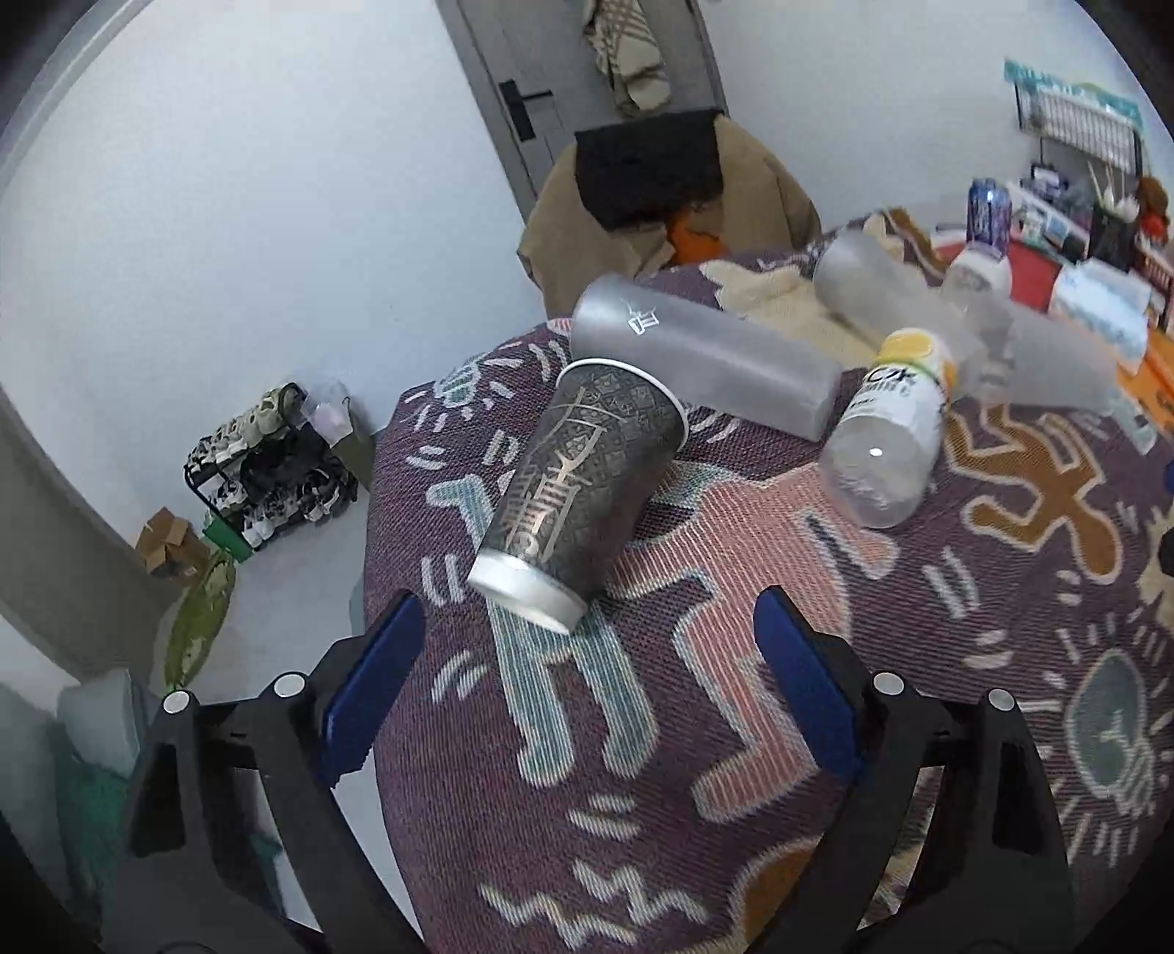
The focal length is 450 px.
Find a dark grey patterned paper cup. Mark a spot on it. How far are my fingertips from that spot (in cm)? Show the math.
Where the fingertips would meet: at (586, 588), depth ≈ 13.1 cm
Dark grey patterned paper cup: at (609, 432), depth ≈ 22.9 cm
Ahead = object depth - fingertip depth = 22.9 - 13.1 = 9.8 cm
Right of the fingertips ≈ 1.1 cm
Down from the fingertips ≈ -5.4 cm
Total distance = sqrt(ahead^2 + right^2 + down^2) = sqrt(9.8^2 + 1.1^2 + (-5.4)^2) = 11.2 cm
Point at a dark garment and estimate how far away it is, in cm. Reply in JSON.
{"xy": [642, 170], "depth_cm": 72.9}
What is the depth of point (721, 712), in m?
0.18
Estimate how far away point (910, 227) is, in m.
0.38
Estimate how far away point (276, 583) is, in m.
1.45
